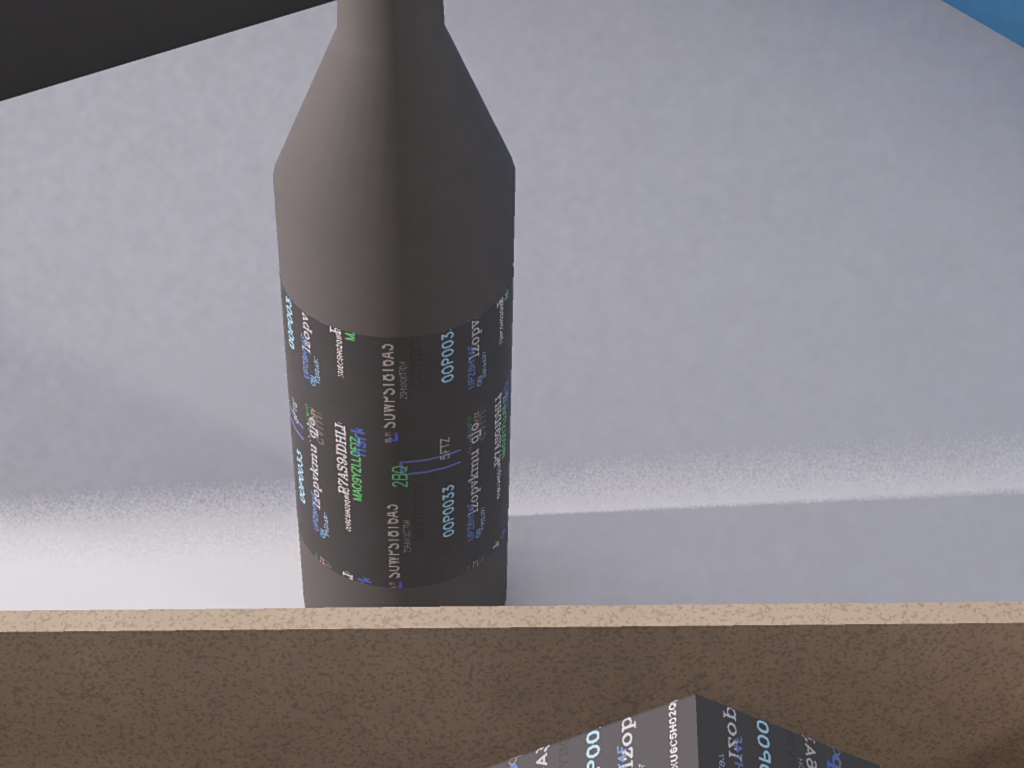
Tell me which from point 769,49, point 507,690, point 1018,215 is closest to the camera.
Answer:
point 507,690

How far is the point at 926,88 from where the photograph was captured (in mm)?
1017

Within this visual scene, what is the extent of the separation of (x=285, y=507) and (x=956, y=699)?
33.0 centimetres

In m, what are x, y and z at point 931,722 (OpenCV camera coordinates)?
(0.110, 0.089, 0.510)

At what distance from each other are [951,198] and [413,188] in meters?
0.435

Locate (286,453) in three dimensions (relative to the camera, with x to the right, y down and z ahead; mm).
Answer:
(-91, 28, 787)

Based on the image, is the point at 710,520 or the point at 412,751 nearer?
the point at 412,751

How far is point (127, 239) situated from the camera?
90.0 cm

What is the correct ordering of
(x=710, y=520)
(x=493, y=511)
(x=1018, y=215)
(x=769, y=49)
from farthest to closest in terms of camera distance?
(x=769, y=49) → (x=1018, y=215) → (x=710, y=520) → (x=493, y=511)

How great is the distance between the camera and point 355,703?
49.9 cm

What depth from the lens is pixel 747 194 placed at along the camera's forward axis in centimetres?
93.7

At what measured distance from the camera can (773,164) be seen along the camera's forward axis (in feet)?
3.143

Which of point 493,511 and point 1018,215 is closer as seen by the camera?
point 493,511

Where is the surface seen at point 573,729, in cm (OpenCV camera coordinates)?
(1.6, 9.0, 50.7)

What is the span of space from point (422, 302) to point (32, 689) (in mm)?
174

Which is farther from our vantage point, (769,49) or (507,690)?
(769,49)

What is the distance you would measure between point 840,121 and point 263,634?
1.938 ft

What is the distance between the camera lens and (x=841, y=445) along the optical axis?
2.612 ft

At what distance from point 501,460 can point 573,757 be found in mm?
284

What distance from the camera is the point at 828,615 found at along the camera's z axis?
0.487 m

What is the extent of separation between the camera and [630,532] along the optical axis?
2.475 feet

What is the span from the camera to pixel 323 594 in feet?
2.272

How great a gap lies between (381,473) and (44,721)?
0.558 feet
